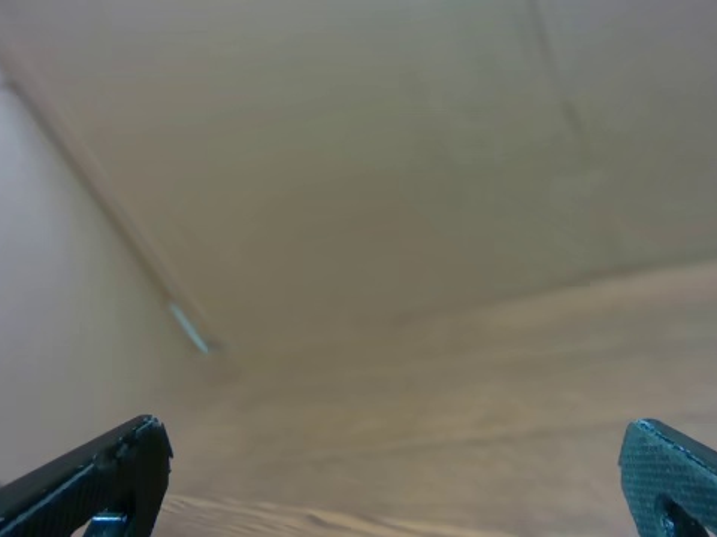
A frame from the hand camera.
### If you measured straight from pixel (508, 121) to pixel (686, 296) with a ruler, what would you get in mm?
Estimated: 277 mm.

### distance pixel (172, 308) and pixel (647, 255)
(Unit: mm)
It comes to 914 mm.

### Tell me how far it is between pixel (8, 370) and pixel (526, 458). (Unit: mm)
Close to 860 mm.

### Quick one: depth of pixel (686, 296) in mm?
It's 484 mm away.

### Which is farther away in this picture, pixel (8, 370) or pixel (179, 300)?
Pixel (179, 300) lies farther out.

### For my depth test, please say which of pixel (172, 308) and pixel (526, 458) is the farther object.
Pixel (172, 308) is the farther one.

